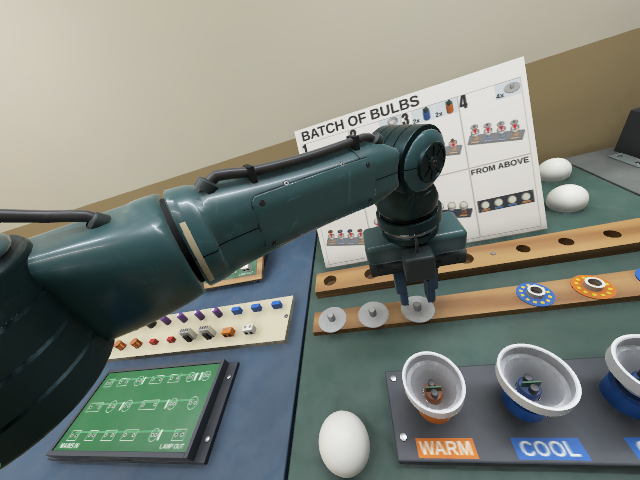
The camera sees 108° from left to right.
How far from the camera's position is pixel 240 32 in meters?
0.492

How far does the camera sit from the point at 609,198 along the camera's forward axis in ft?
1.456

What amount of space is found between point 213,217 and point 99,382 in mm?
541

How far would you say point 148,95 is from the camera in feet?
1.887

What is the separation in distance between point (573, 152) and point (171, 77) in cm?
100.0

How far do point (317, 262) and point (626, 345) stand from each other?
17.64 inches

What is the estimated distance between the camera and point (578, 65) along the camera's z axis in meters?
0.489

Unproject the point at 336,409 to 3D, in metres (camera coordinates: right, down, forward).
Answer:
(0.022, 0.224, 0.310)

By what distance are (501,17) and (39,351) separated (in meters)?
0.755

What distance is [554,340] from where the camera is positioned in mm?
297

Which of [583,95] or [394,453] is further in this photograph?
[583,95]

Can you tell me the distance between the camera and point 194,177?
2.298 feet

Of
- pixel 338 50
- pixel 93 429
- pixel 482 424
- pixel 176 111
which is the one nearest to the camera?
pixel 482 424

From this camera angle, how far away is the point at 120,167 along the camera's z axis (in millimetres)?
696

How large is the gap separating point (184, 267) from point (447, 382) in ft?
0.910

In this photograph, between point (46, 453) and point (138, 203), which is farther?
point (46, 453)

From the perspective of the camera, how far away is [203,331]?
44.5 cm

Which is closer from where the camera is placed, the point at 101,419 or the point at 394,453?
the point at 394,453

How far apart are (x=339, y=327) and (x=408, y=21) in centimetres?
60.0

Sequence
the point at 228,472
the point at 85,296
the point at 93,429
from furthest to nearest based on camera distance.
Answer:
the point at 93,429, the point at 228,472, the point at 85,296

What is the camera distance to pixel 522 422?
0.785 ft

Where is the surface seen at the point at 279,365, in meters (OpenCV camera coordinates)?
(-0.066, 0.204, 0.382)

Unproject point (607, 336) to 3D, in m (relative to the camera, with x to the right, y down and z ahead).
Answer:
(0.348, 0.117, 0.284)
